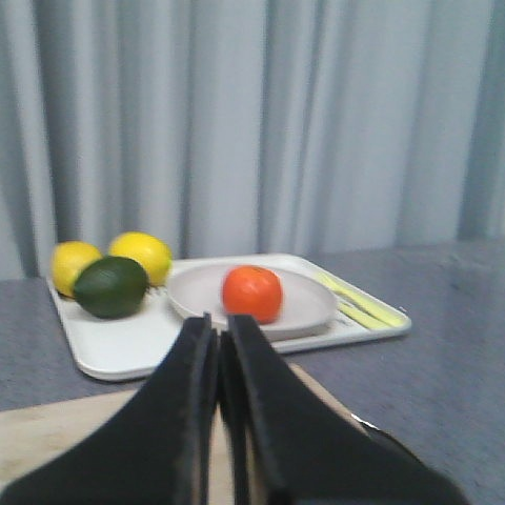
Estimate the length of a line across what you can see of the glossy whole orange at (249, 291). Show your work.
True size ≈ 6.8 cm
Edge pixels: (223, 283), (282, 302)
Apparent size = √((282 − 223)² + (302 − 283)²) = 62 px
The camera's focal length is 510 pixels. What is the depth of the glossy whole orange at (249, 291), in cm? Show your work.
Depth = focal length × true size / apparent size = 510 × 6.8 / 62 = 55.9 cm
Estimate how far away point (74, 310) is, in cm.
58.7
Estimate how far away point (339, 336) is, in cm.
54.6
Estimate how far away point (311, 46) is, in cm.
76.7
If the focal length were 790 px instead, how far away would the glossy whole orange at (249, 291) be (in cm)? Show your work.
Depth = focal length × true size / apparent size = 790 × 6.8 / 62 = 86.6 cm
